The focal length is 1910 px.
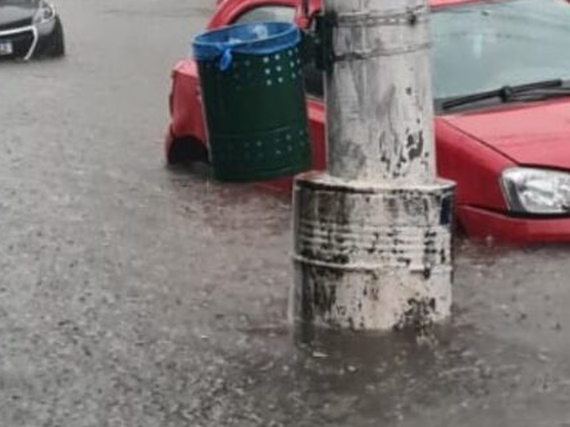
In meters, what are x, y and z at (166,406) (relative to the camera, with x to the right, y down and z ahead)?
(-0.42, 0.69, 6.85)

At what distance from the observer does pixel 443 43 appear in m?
9.94

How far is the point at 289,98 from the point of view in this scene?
301 inches

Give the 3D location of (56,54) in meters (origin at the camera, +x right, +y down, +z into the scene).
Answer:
(-2.41, -1.68, 20.17)

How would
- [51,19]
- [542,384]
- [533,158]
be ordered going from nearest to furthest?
1. [542,384]
2. [533,158]
3. [51,19]

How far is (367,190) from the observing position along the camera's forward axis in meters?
7.42

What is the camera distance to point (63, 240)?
1009 cm

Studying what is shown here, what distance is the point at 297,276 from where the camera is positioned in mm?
7685

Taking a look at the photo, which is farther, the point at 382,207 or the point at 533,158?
the point at 533,158

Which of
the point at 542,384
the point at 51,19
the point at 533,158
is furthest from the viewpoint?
the point at 51,19

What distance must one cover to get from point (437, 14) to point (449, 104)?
0.85 meters

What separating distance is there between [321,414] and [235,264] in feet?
8.94

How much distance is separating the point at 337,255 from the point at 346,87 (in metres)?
0.66

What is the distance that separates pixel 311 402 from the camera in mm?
6816

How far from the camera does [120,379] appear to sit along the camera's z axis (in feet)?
23.7

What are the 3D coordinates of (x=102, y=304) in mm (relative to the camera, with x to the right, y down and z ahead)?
(-814, 407, 8520)

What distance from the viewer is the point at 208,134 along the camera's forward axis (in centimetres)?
779

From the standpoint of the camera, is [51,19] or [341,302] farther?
[51,19]

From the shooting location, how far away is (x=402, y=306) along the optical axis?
7446mm

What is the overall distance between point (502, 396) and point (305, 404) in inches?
27.5

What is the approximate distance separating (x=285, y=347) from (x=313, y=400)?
73cm

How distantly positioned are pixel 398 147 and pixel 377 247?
0.40 metres
